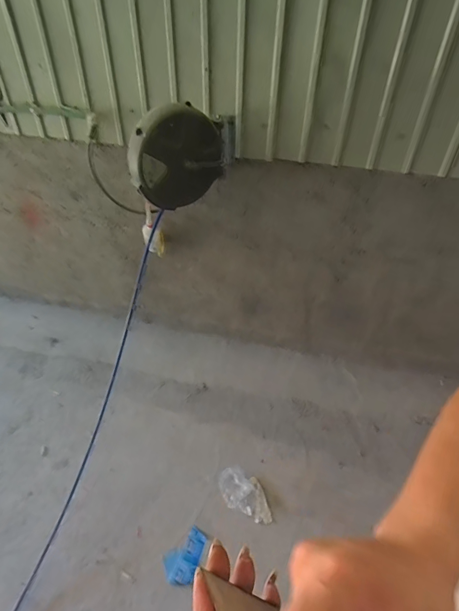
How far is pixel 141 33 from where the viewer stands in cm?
108.6

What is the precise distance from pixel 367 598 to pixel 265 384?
66.76 inches

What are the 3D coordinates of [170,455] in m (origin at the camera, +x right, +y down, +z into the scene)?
(-0.228, 0.582, 1.469)

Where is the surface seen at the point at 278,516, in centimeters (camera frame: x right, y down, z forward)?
(16.7, 71.7, 128.3)

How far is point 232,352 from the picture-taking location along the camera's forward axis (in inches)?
74.13

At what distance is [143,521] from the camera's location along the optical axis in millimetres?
1302

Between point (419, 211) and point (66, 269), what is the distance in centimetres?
154.6

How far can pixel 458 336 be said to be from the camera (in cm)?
154.6

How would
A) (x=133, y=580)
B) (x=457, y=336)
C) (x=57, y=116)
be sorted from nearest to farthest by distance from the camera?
(x=133, y=580) < (x=57, y=116) < (x=457, y=336)

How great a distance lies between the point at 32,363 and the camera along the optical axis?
5.862 feet

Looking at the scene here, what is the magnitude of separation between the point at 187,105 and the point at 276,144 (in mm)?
315

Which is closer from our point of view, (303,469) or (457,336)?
(303,469)

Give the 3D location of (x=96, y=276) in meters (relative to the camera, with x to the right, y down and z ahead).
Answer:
(-0.642, -0.141, 1.817)

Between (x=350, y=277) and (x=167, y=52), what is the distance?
1.028 metres

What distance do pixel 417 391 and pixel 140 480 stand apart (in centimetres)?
120.0

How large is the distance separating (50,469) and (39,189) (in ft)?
3.630

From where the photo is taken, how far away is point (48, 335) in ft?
6.214

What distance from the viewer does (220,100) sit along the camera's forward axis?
1.144 m

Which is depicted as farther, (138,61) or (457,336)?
(457,336)

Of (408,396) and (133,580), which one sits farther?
(408,396)

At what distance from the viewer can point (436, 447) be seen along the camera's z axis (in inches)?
12.18

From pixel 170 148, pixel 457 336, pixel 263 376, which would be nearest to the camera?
pixel 170 148

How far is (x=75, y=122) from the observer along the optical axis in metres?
1.314
